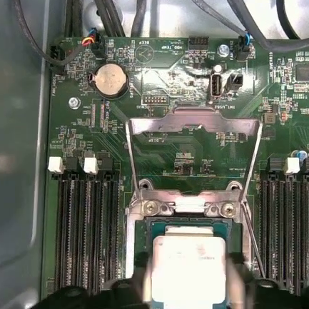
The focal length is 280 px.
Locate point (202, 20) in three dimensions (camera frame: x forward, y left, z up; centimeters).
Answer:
(19.5, -3.3, 9.4)

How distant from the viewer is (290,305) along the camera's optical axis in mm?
99

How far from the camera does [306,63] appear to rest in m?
0.174

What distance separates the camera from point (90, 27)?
0.669ft

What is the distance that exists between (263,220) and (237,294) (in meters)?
0.056

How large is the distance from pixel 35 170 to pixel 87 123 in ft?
0.137

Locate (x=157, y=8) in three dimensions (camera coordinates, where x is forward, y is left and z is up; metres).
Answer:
(0.200, -0.003, 0.103)

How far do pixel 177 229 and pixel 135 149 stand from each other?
55mm

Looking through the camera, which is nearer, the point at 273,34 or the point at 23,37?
the point at 23,37

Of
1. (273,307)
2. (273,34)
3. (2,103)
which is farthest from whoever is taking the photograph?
(273,34)

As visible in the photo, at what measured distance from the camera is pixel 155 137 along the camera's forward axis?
178 millimetres

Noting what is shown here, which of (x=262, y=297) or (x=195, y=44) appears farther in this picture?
(x=195, y=44)

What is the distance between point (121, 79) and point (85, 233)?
97 millimetres

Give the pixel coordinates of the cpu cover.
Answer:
[192,117]

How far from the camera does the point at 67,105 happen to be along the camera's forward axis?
0.605 ft

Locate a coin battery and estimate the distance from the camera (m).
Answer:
[111, 80], 0.177 m

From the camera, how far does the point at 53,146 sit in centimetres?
18.3

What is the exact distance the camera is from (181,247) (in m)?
0.164

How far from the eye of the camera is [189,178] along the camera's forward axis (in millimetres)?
175
